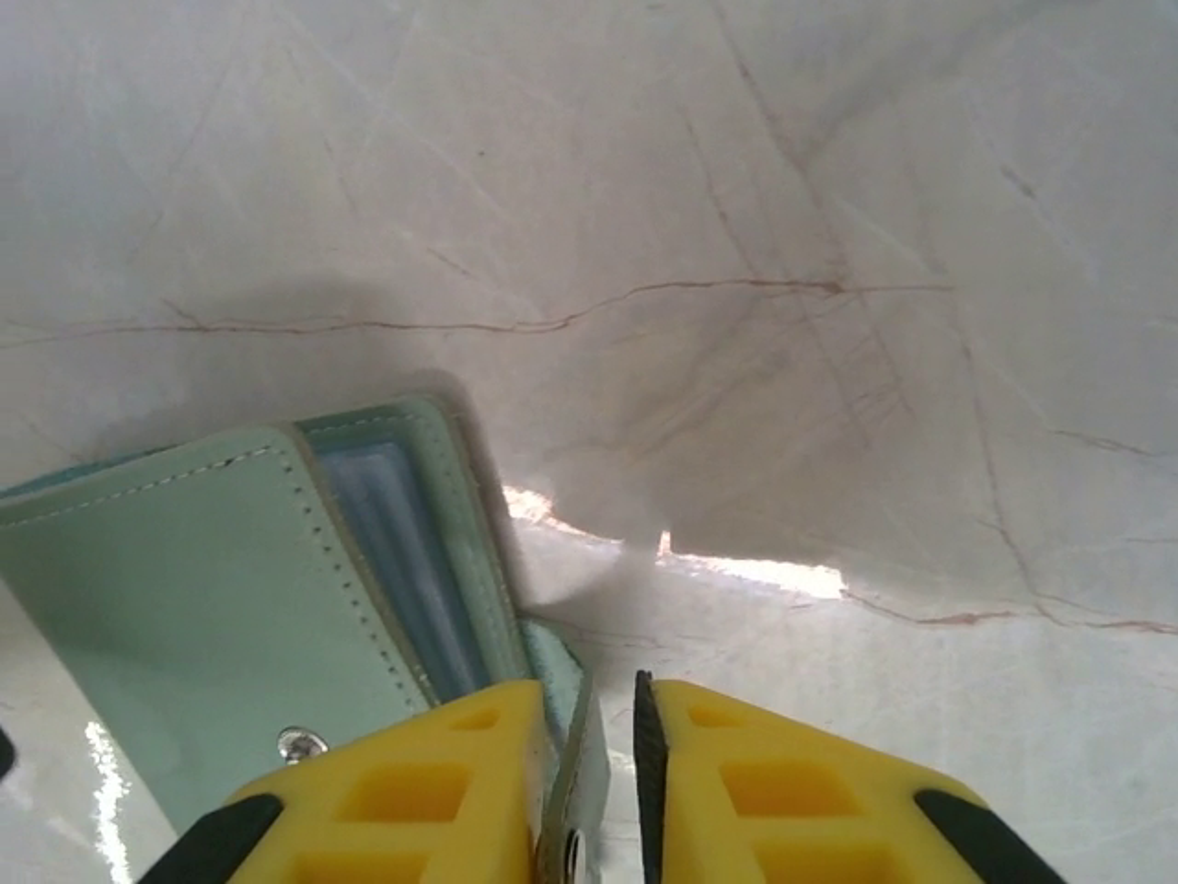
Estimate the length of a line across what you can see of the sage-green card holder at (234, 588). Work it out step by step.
Actual size: about 8.1 cm
Opposite edges: (96, 710), (537, 624)
Apparent size = sqrt((537 - 96)^2 + (710 - 624)^2) = 449 px
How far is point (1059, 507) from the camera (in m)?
0.097
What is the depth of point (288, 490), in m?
0.098
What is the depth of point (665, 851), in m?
0.071
